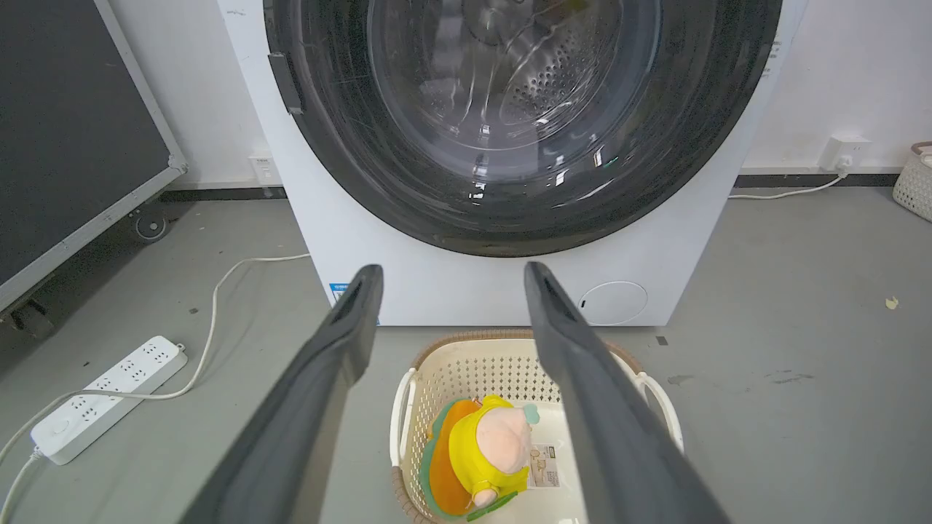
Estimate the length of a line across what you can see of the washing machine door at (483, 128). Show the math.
Actual size ≈ 47.4 cm
Endpoints: (298, 128), (731, 128)
Size in the image = 731 - 298 = 433 px
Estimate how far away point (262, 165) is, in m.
1.09
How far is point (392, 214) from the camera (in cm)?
46.6
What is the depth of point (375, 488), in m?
0.49
